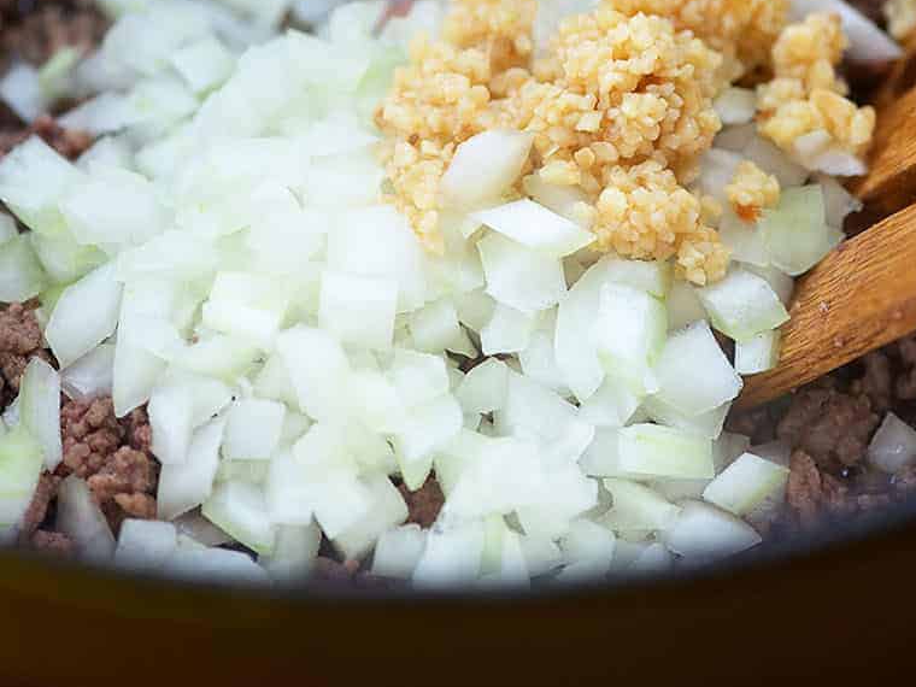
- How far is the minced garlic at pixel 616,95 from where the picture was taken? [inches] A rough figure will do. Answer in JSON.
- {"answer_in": 12}
